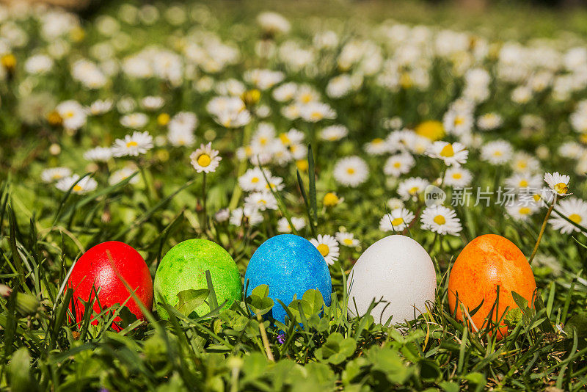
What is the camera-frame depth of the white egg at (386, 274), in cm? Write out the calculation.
Edges: (347, 280), (436, 280)
Physical size across the line of sight ≈ 4.5 cm
Apparent size = 436 − 347 = 89 px
Focal length ≈ 1330 px
Depth = focal length × physical size / apparent size = 1330 × 4.5 / 89 = 67.2 cm
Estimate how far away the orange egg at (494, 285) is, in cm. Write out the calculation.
Edges: (498, 235), (498, 339)
Physical size across the line of sight ≈ 5.2 cm
Apparent size = 339 − 235 = 104 px
Depth = focal length × physical size / apparent size = 1330 × 5.2 / 104 = 66.5 cm
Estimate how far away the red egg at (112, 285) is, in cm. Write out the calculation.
Edges: (67, 284), (152, 284)
Physical size across the line of sight ≈ 4.3 cm
Apparent size = 152 − 67 = 85 px
Depth = focal length × physical size / apparent size = 1330 × 4.3 / 85 = 67.3 cm
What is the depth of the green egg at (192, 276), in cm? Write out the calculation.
Edges: (153, 280), (241, 280)
Physical size across the line of sight ≈ 4.4 cm
Apparent size = 241 − 153 = 88 px
Depth = focal length × physical size / apparent size = 1330 × 4.4 / 88 = 66.5 cm
